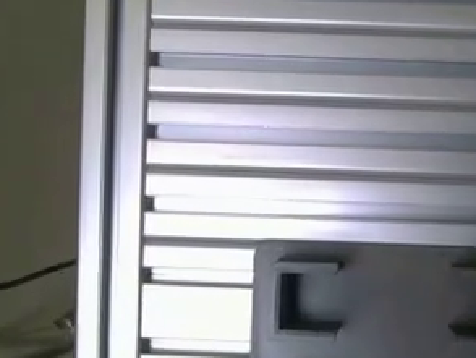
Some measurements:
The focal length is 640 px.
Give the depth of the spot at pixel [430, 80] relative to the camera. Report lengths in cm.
Around 34.6 cm.
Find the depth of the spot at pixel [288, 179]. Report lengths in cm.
35.6 cm from the camera.
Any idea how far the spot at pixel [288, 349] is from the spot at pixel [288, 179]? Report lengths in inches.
Just about 3.7 in.
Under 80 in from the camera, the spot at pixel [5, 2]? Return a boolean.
true
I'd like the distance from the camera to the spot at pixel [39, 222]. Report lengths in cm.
Somewhere near 127.1 cm.
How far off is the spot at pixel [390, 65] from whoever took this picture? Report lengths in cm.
The depth is 35.1 cm.
